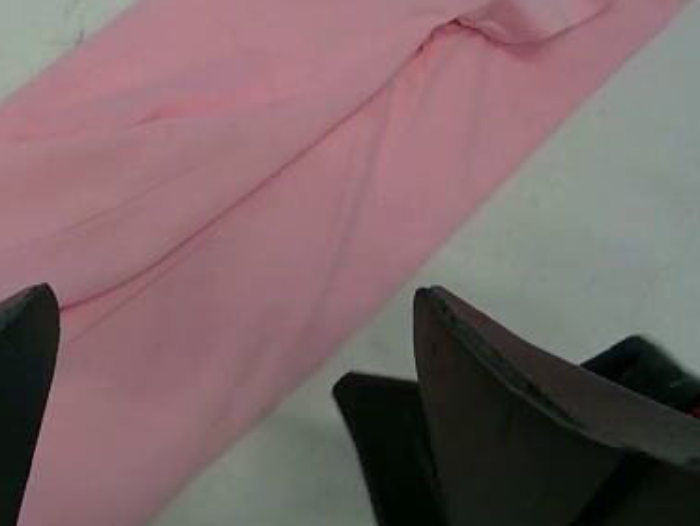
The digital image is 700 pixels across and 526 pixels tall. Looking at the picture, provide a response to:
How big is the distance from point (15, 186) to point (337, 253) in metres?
0.169

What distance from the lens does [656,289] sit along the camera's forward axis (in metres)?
0.475

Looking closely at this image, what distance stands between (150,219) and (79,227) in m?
0.035

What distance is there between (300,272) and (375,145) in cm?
9.0

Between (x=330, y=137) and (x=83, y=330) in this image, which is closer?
(x=83, y=330)

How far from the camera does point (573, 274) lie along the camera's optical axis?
1.491 feet

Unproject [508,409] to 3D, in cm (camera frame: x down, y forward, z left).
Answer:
(1.8, 9.7, -2.0)

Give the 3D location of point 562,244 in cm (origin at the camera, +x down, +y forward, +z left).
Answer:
(-1.2, 45.7, -12.5)

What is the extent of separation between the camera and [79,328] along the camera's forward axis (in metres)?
0.341

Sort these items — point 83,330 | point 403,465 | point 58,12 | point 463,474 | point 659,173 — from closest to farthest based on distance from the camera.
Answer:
point 463,474, point 403,465, point 83,330, point 58,12, point 659,173

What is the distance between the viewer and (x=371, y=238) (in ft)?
1.342

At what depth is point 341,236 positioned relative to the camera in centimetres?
40.3

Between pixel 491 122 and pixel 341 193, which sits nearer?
pixel 341 193

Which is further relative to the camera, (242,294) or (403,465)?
(242,294)

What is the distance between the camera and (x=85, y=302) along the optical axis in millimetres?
345

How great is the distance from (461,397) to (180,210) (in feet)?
0.907

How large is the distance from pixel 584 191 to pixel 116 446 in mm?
314

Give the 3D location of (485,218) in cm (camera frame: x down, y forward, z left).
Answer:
(-2.7, 44.0, -7.8)

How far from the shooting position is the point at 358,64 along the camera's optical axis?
16.83 inches

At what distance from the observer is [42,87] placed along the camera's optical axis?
1.171 ft

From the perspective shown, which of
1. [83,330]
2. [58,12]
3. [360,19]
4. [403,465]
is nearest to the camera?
[403,465]

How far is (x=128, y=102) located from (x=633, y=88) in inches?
13.17

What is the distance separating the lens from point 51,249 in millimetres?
341
